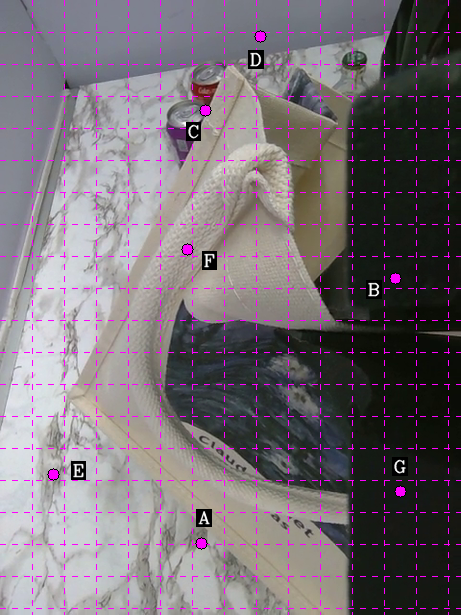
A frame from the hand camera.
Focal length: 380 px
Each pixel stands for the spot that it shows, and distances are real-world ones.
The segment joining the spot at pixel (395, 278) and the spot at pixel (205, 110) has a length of 21.3in.
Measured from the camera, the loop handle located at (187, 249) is 4.3in away.
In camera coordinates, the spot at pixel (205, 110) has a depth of 19.8in.
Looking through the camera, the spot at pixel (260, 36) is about 28.8in away.
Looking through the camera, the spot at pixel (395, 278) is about 1.2in away.
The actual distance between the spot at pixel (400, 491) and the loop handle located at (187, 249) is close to 3.5in.
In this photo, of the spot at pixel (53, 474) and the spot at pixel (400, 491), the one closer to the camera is the spot at pixel (400, 491).
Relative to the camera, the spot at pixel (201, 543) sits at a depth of 14.8in.
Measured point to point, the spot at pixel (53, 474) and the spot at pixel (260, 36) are 32.3in apart.
